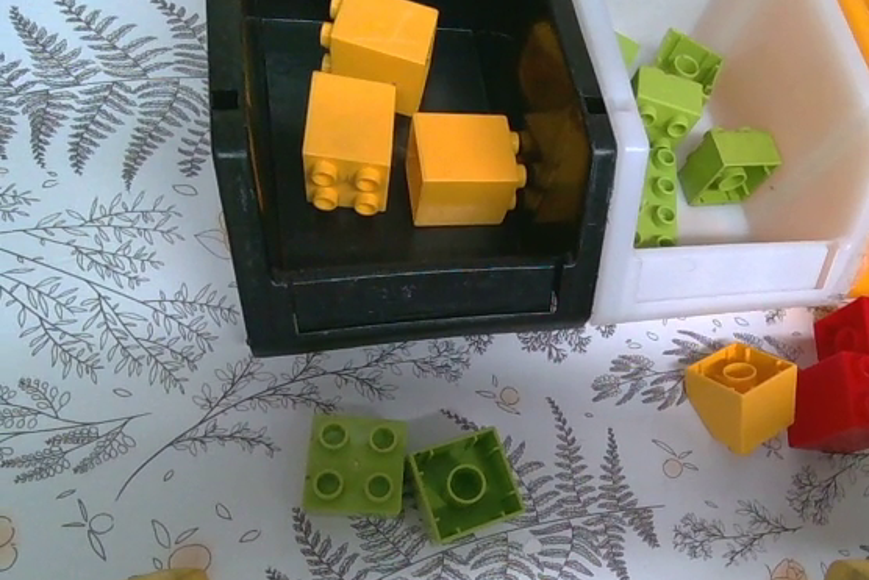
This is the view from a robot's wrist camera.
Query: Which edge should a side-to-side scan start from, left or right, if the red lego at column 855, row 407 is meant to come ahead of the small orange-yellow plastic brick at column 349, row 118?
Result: right
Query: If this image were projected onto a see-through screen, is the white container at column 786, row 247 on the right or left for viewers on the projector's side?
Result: right
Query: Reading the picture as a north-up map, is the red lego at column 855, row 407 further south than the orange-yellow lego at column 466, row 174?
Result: yes
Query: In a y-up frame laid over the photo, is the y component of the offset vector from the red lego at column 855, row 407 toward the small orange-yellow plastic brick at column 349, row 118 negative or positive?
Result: positive
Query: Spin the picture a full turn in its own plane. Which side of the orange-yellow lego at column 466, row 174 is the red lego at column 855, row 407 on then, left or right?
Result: right
